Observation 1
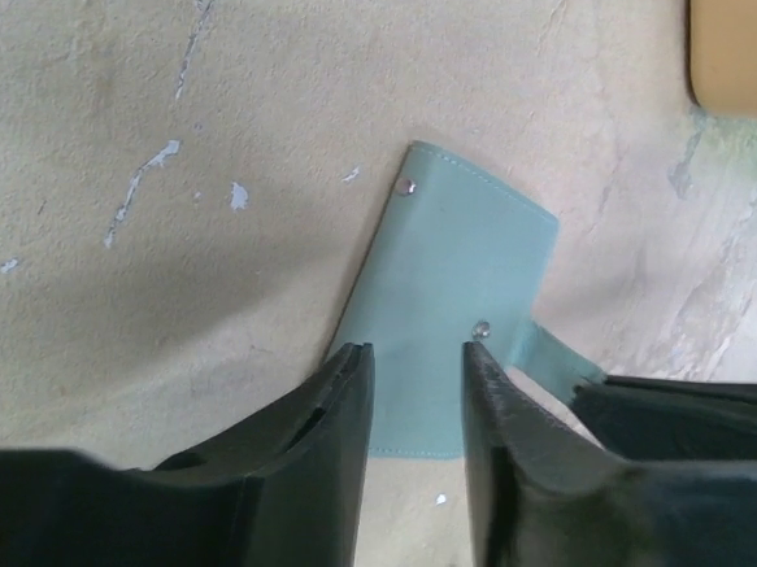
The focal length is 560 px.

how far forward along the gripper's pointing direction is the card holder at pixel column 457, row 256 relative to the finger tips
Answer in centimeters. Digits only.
6

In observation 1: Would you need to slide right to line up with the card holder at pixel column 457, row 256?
Yes

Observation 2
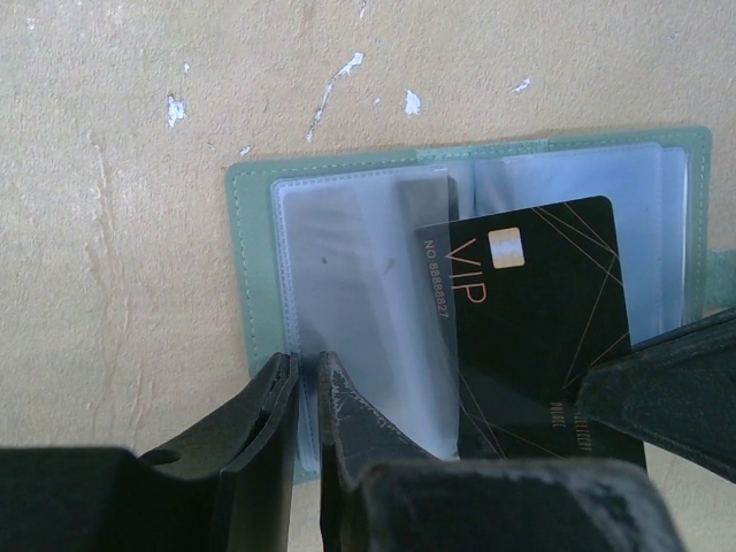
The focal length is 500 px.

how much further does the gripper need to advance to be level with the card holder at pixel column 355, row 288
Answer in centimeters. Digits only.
2

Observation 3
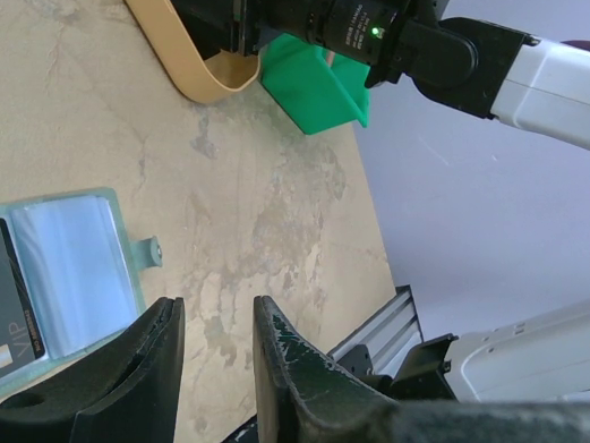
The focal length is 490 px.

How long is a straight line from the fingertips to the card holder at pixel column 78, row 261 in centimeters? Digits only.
19

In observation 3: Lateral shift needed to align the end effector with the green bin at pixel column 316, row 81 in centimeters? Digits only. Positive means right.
9

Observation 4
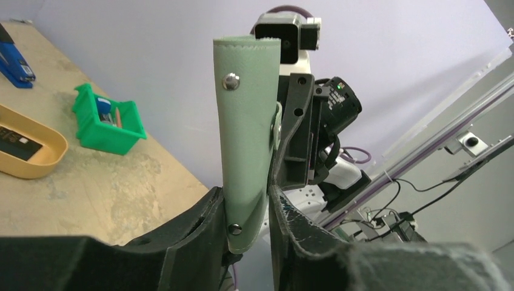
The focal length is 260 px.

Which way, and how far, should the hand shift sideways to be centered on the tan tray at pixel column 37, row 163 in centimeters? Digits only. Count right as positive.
-35

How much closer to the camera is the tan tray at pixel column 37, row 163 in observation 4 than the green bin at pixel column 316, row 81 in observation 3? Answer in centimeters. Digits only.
11

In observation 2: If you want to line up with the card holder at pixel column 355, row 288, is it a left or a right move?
right

